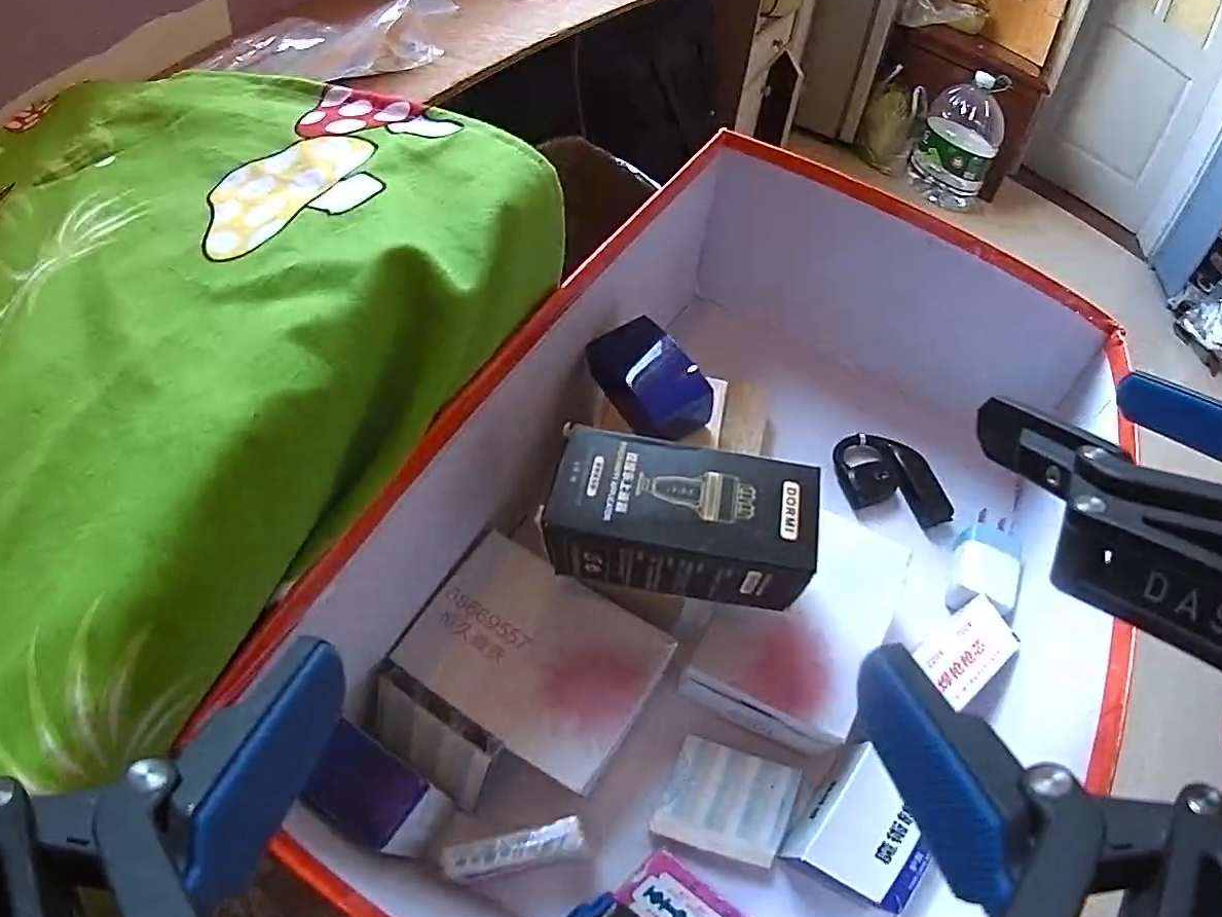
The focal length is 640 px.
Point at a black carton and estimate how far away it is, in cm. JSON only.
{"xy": [681, 520], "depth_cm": 19.7}
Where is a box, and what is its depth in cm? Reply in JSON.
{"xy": [795, 169], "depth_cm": 27.4}
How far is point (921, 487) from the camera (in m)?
0.299
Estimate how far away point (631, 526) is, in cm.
19.5
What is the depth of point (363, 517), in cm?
16.8
